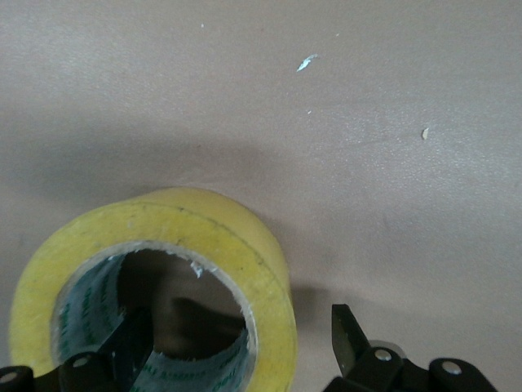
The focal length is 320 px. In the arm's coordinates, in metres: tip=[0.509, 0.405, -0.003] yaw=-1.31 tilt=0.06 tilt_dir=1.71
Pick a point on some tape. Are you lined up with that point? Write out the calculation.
Tape: at (64, 314)
Where the gripper would land: (242, 312)
Offset right in the picture ~ -0.063 m
Offset up in the picture ~ 0.021 m
Picture right, in the arm's axes = (cos(yaw), sin(yaw)) = (cos(-1.31), sin(-1.31)) = (0.258, -0.966)
Picture up, in the arm's axes = (-sin(yaw), cos(yaw)) = (0.966, 0.258)
Move = offset right * picture right + offset up * picture up = -0.063 * (0.258, -0.966) + 0.021 * (0.966, 0.258) = (0.004, 0.066) m
Target = tip + move = (0.509, 0.405) + (0.004, 0.066) = (0.513, 0.471) m
Length of the move = sqrt(0.004**2 + 0.066**2) = 0.066 m
Lined up (within 0.02 m)? 0.066 >= 0.02, so no
